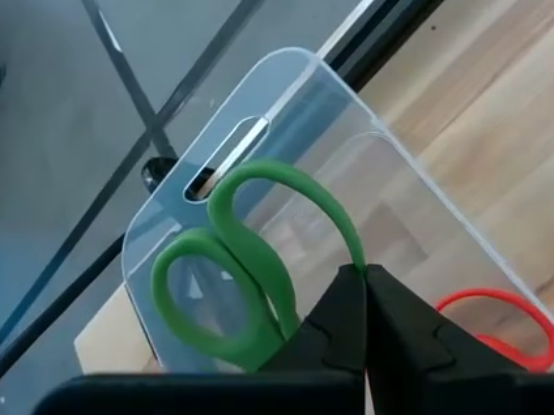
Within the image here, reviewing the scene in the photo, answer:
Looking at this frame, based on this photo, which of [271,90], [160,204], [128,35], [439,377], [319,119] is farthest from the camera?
[128,35]

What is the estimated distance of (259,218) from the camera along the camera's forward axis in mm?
270

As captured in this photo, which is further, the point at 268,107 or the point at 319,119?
the point at 319,119

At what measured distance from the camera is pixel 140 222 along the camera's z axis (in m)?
0.218

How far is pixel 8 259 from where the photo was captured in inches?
94.06

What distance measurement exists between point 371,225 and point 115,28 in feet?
6.914

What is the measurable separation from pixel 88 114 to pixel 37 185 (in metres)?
0.519

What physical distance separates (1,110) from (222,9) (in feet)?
5.619

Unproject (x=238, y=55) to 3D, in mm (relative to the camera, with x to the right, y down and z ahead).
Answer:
(-131, -538, 1518)

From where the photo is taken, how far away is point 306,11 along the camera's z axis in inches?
53.36

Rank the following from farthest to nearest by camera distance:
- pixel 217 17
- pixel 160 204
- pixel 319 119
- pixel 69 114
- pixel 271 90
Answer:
pixel 69 114, pixel 217 17, pixel 319 119, pixel 160 204, pixel 271 90

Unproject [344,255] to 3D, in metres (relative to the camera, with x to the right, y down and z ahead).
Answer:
(0.038, 0.027, 0.234)

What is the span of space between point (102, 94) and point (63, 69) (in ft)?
1.331

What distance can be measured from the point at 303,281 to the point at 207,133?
0.103m

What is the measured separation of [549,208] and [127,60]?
201.2cm

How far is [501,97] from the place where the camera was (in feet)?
0.623

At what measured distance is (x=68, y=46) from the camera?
2.219 m

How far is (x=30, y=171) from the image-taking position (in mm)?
2331

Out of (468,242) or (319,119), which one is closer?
(468,242)

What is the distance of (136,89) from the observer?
185.4cm

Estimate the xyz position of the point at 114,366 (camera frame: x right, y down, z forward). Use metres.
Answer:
(-0.129, 0.127, 0.354)

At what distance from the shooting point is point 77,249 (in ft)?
6.589

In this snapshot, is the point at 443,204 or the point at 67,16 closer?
the point at 443,204
